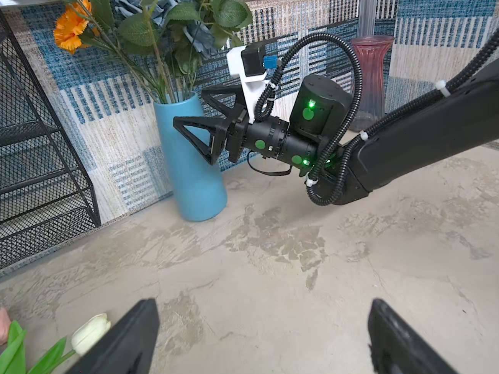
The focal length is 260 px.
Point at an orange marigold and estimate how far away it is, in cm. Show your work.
Position in the image: (70, 29)
Edge pixels: (55, 24), (87, 27)
Size in the image = sqrt((87 - 55)**2 + (27 - 24)**2) = 32 px
True size ~ 4.5 cm
Distance from the camera = focal length * true size / size in the image = 260 * 4.5 / 32 = 36.6 cm
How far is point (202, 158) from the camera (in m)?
0.438
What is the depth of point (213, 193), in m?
0.477
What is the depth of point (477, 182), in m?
0.497
